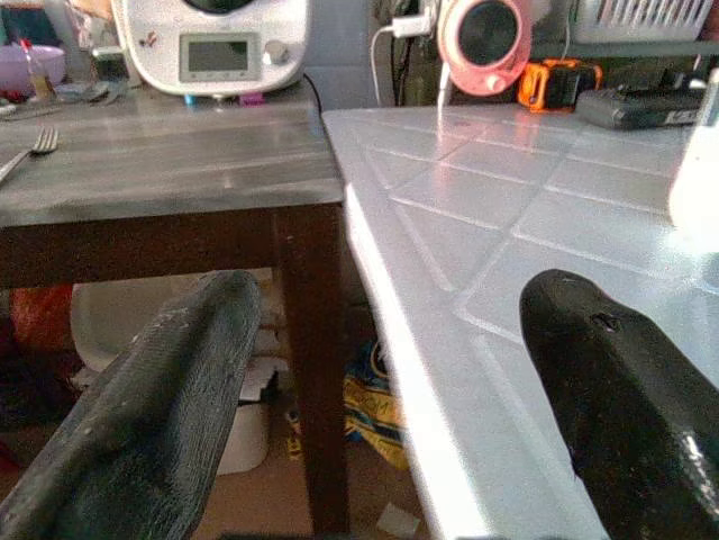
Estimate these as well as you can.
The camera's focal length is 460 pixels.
**Has point (275, 411) got more than 73cm of space between it and the camera? True or false?**
True

**Has point (612, 405) got more than 10cm of space between it and the camera? True or false?**
False

**Has point (585, 72) got more than 40cm of space between it and the camera? True or false?**
True

